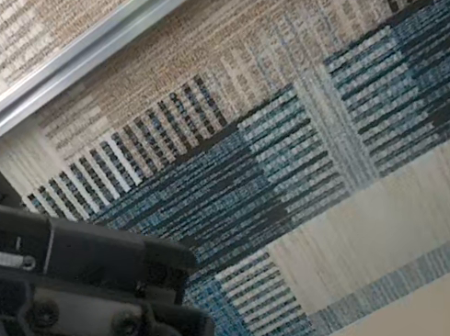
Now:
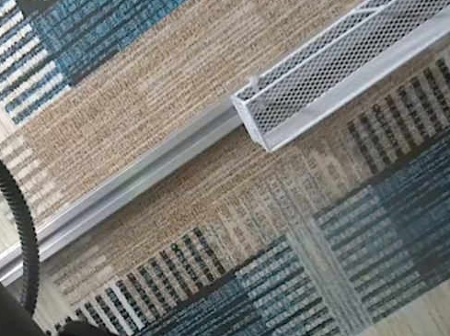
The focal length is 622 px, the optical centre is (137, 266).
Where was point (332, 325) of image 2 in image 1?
[337, 180]
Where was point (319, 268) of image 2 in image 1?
[327, 119]
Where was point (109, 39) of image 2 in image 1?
out of view
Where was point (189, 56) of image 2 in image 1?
out of view
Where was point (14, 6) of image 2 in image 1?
out of view
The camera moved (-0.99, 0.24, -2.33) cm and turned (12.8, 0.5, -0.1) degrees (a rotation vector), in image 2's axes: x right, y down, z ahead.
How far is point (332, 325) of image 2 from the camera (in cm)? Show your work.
Match in image 1: (337, 180)
Lens distortion: small, but non-square pixels can throw off triangulation
Estimated depth ≈ 71.3 cm
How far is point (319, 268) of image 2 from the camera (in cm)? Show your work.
Match in image 1: (327, 119)
Lens distortion: small, but non-square pixels can throw off triangulation
Estimated depth ≈ 69.6 cm
